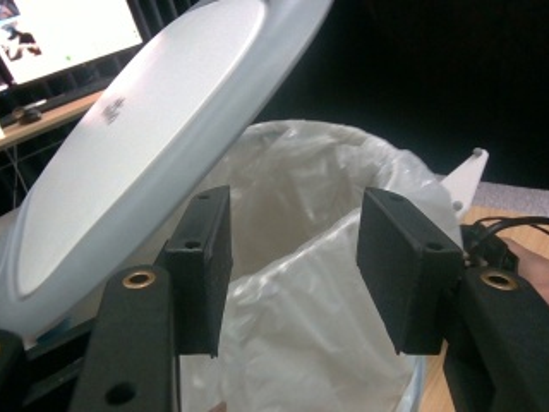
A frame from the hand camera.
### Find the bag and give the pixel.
[302, 258]

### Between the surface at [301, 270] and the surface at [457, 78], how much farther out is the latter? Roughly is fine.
106 centimeters

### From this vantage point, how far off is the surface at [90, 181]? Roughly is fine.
14 centimeters

